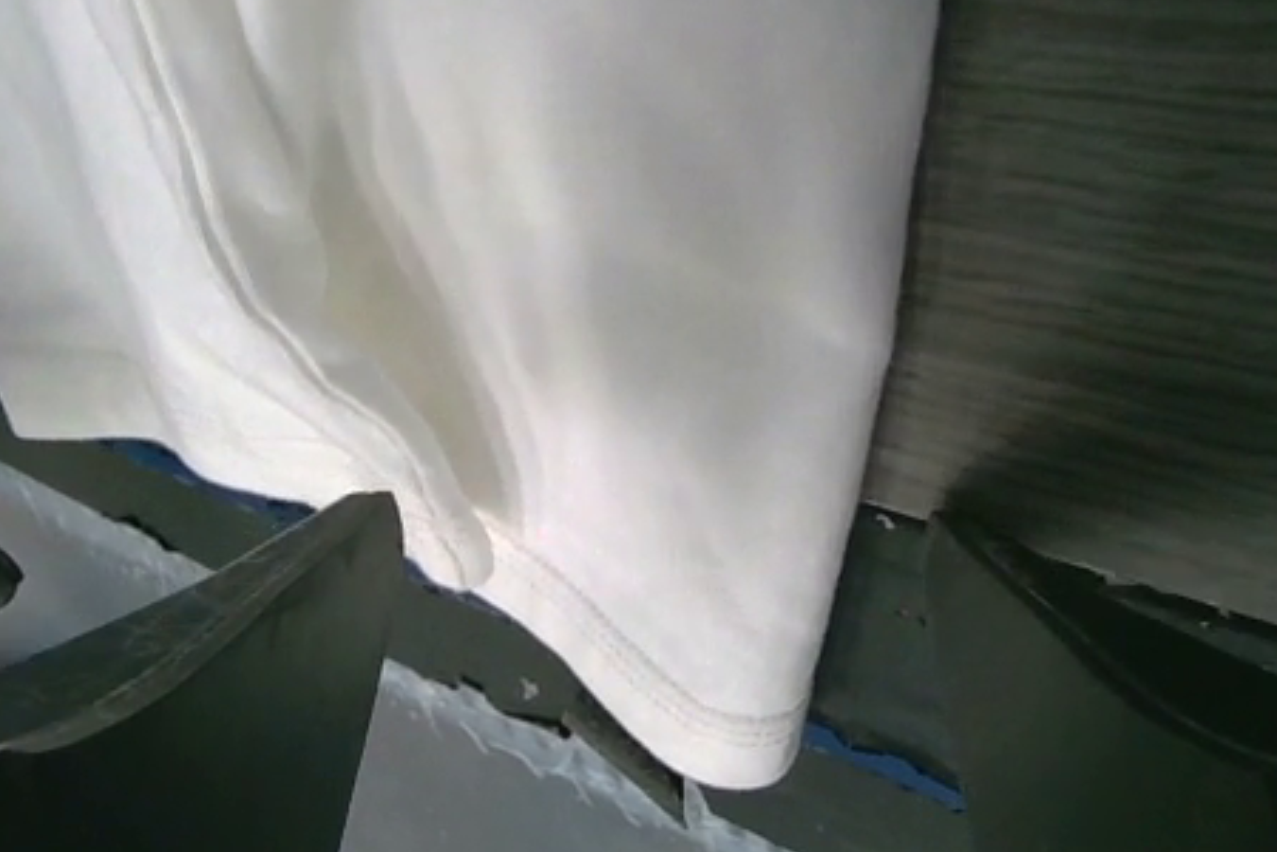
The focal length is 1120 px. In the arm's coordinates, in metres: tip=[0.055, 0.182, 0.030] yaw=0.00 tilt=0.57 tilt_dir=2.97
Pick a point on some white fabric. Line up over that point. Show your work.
White fabric: at (393, 100)
Spot straight below the gripper: (688, 485)
Error right in the image ~ -0.047 m
Error up in the image ~ 0.044 m
Image right, in the arm's axes = (cos(yaw), sin(yaw)) = (cos(0.00), sin(0.00)) = (1.000, 0.000)
Image up, in the arm's axes = (-sin(yaw), cos(yaw)) = (0.000, 1.000)
Move = error right * image right + error up * image up = -0.047 * (1.000, 0.000) + 0.044 * (0.000, 1.000) = (-0.047, 0.044) m
New position = tip + move = (0.055, 0.182) + (-0.047, 0.044) = (0.008, 0.226) m
Length of the move = sqrt((-0.047)**2 + 0.044**2) = 0.064 m
Lined up before moving (within 0.02 m)? 0.064 >= 0.02, so no
